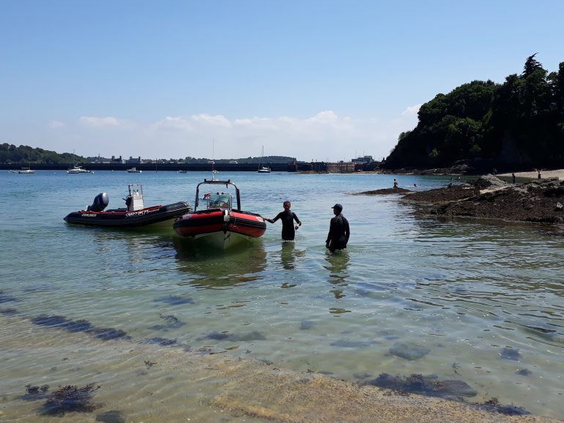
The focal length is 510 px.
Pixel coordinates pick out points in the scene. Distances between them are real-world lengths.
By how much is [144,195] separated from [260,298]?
1979 inches

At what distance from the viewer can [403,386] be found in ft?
19.3

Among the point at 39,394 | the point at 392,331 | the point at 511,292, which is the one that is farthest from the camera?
the point at 511,292

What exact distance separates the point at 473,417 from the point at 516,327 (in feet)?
11.0

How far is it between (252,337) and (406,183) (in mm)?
65906

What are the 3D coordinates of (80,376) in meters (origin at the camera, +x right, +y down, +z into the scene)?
(-2.46, 2.02, 6.03)

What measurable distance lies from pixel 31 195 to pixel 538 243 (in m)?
50.8

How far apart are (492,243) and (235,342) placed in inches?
485

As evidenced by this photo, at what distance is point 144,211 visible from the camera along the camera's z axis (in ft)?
72.1

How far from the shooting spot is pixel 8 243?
60.5 ft

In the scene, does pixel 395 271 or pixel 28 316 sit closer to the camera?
pixel 28 316

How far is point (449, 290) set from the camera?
34.6 ft

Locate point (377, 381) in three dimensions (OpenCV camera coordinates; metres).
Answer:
(1.11, 2.00, 5.99)

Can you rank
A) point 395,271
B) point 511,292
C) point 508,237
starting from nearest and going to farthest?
1. point 511,292
2. point 395,271
3. point 508,237

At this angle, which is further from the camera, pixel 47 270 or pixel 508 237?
pixel 508 237

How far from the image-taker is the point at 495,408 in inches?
211

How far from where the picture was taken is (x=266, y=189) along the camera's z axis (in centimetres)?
6688

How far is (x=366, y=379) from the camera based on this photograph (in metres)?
6.06

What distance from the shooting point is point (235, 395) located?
5.56 meters

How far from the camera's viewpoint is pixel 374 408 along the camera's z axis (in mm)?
5291

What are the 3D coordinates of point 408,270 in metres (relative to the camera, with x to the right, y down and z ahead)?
(3.13, 1.47, 12.80)

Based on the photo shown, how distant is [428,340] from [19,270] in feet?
35.7
